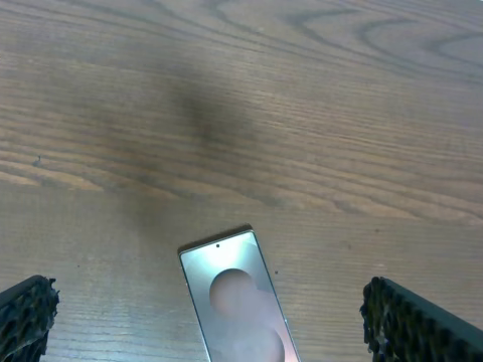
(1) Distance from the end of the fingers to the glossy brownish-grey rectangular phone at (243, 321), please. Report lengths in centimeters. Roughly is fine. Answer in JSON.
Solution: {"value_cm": 22}
